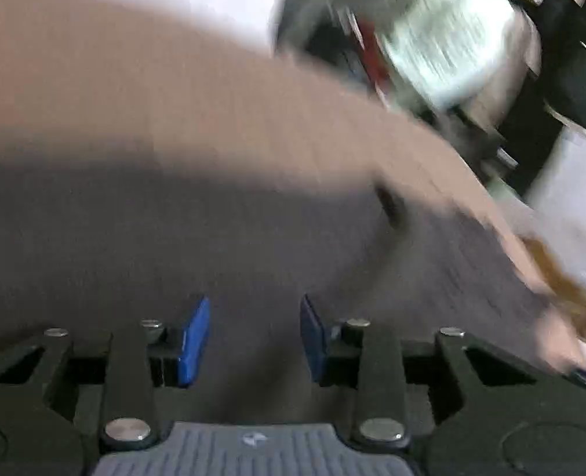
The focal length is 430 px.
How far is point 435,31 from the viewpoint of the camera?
1.150 meters

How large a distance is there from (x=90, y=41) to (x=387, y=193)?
38.4 centimetres

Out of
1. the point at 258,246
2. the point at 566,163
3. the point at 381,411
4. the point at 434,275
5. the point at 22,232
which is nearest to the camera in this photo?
the point at 381,411

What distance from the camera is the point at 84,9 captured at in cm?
41.8

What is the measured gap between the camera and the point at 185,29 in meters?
0.528

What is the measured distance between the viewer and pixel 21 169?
0.238 meters

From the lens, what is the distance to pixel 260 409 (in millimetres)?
232

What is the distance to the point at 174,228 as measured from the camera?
0.944 feet

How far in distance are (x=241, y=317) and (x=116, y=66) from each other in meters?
0.279

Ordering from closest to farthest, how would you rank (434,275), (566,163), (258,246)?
(258,246), (434,275), (566,163)

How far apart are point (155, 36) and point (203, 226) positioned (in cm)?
30.2

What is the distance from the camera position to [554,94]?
1280 mm

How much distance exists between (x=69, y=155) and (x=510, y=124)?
5.852 feet

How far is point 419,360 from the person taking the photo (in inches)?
3.75

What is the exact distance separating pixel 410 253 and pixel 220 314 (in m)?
0.240

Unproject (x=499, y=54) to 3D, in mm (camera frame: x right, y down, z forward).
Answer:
(716, -600, 1244)

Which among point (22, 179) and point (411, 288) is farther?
point (411, 288)

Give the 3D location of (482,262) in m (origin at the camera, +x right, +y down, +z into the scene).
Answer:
(0.256, 0.036, 0.542)

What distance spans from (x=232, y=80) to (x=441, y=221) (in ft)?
1.034

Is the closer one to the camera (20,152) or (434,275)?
(20,152)

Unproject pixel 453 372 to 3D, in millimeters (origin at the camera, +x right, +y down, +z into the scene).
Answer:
(33, 28, 81)

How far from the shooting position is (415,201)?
1.794ft

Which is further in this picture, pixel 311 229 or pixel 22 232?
pixel 311 229
